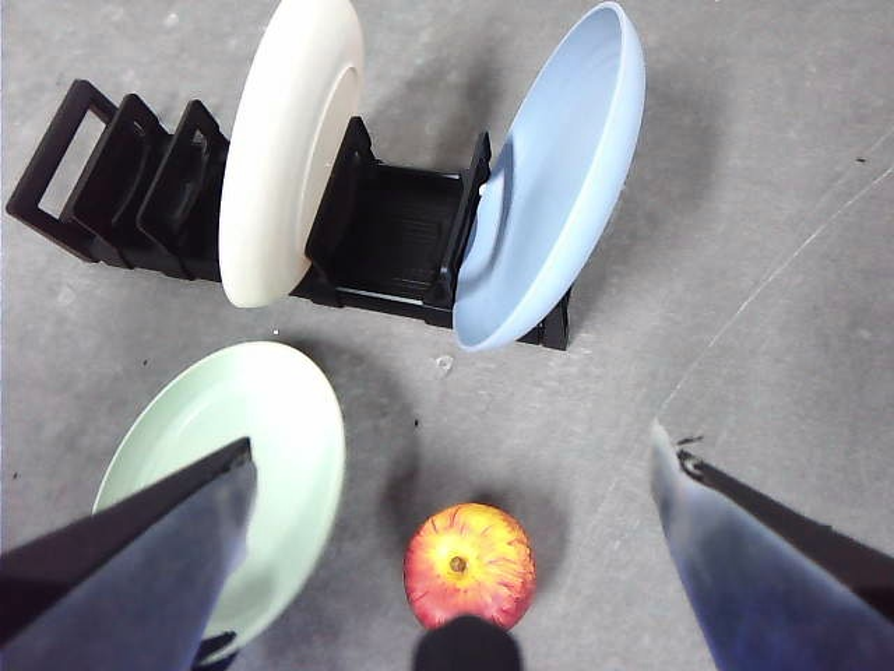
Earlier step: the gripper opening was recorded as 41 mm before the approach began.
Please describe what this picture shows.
A gripper is positioned above a red and yellow apple and a light green plate, near a black rack that holds a cream-white plate and a blue plate.
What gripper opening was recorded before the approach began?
The recorded gripper opening was 41 mm.
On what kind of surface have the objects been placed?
A grey, scuffed flat surface
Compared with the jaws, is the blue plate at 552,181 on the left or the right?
Right, as far as I can tell.
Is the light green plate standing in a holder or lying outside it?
The light green plate is lying outside the holder.
